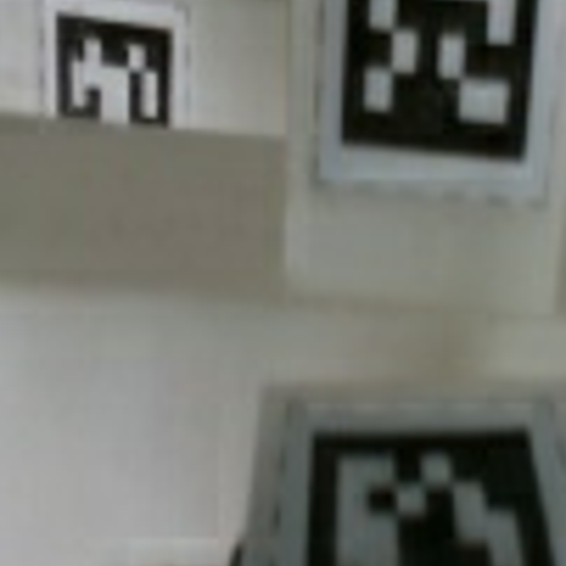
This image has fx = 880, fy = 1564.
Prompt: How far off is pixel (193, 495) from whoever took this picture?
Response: 0.103 meters.

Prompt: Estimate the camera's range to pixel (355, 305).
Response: 0.098 meters.

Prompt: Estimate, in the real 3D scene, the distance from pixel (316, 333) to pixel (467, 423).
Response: 0.025 meters.

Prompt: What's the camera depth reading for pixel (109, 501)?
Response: 0.104 meters.

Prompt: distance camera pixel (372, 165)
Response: 0.095 meters.

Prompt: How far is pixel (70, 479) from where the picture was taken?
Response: 0.103 meters.

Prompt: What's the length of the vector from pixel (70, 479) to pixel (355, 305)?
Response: 0.034 meters.

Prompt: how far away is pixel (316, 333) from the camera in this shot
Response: 0.099 meters.

